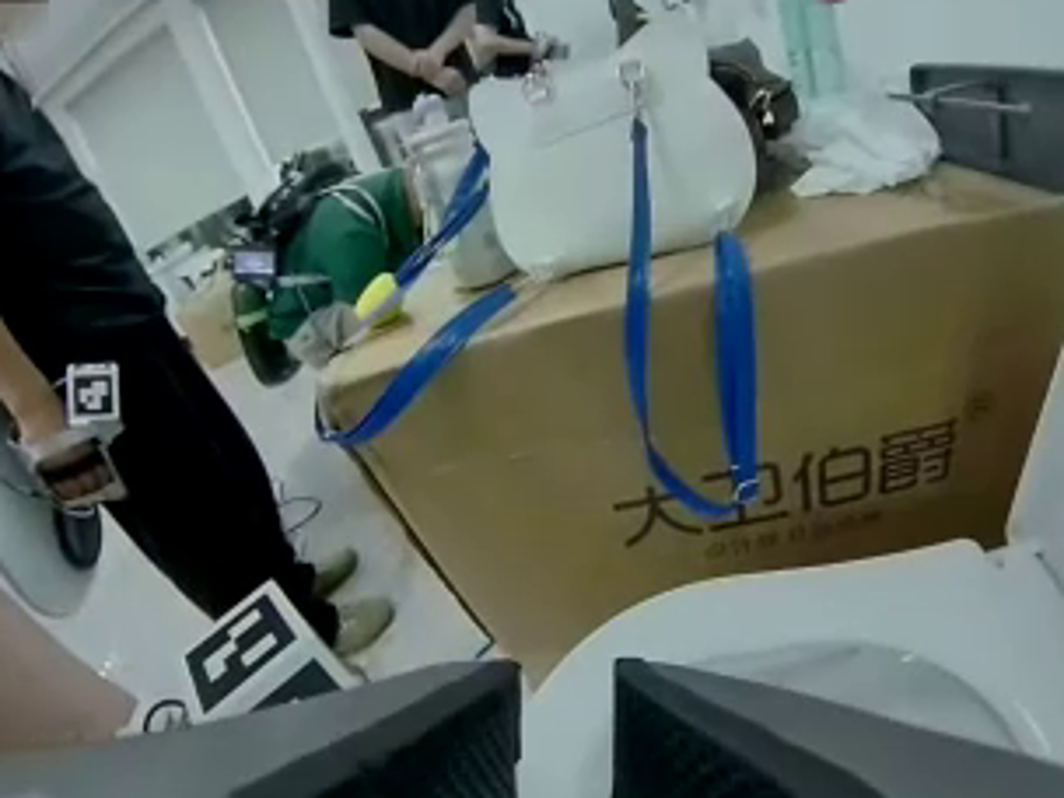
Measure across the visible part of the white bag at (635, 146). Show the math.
True size: about 23.3 cm
Endpoints: (492, 200), (736, 110)
Size in pixels = sqrt((736 - 492)^2 + (200 - 110)^2) = 260 px
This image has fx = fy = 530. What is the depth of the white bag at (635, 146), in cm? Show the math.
Depth = focal length * true size / size in pixels = 530 * 23.3 / 260 = 47.5 cm
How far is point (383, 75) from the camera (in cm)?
179.8
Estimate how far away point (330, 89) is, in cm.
348.7
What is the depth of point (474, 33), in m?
1.951
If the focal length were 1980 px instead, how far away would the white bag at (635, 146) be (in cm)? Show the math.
Depth = focal length * true size / size in pixels = 1980 * 23.3 / 260 = 177.4 cm
